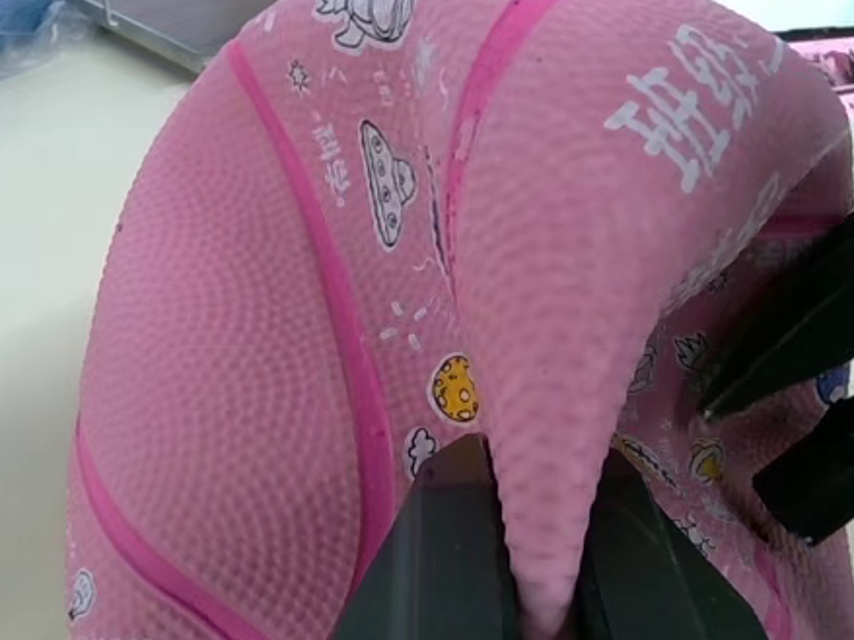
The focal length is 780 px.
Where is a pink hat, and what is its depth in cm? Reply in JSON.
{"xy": [403, 302], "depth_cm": 11.4}
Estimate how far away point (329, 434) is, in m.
0.109
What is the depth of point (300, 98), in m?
0.122
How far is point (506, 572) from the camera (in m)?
0.064
